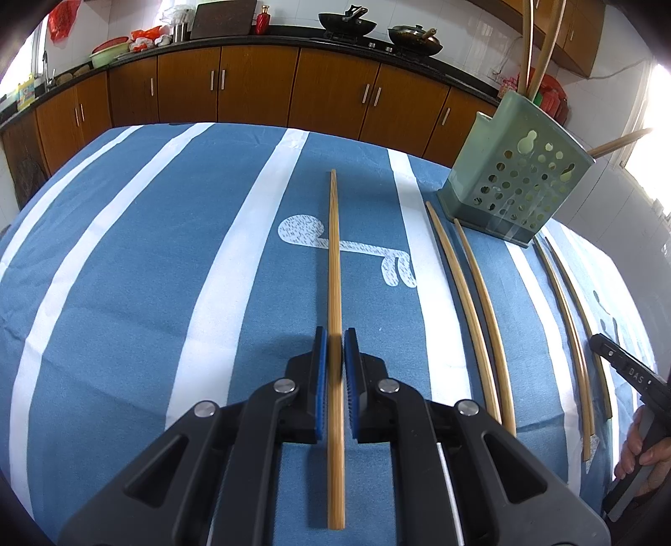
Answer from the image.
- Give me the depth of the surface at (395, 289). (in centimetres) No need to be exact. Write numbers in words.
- seventeen centimetres
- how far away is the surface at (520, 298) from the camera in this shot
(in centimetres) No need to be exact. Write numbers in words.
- nineteen centimetres
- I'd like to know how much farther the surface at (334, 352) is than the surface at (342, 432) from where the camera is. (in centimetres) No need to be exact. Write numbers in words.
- two centimetres
